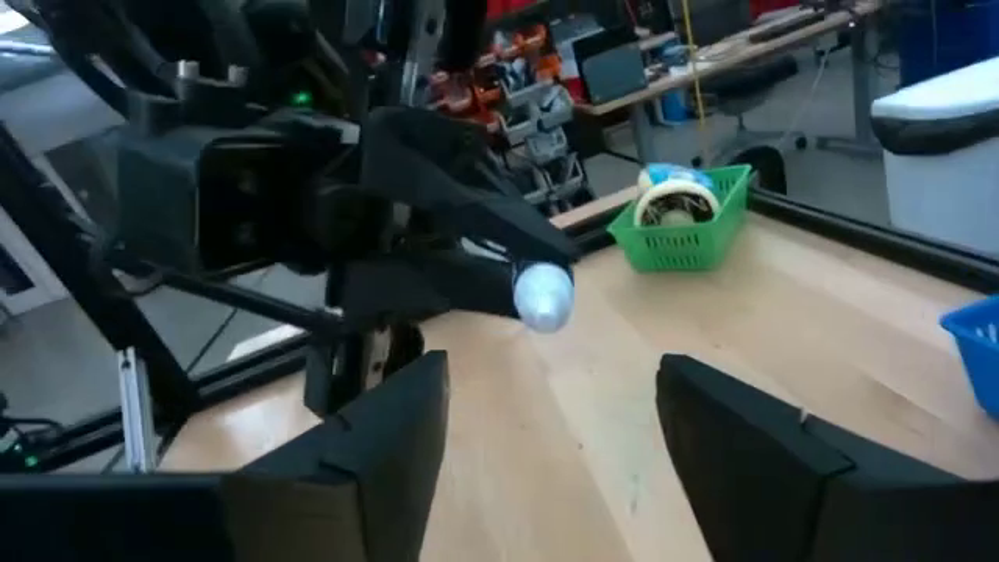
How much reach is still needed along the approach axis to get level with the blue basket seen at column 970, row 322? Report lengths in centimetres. 14.4
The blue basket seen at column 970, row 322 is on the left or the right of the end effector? right
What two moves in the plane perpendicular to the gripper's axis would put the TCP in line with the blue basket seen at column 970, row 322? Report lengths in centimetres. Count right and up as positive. [23.6, -5.6]
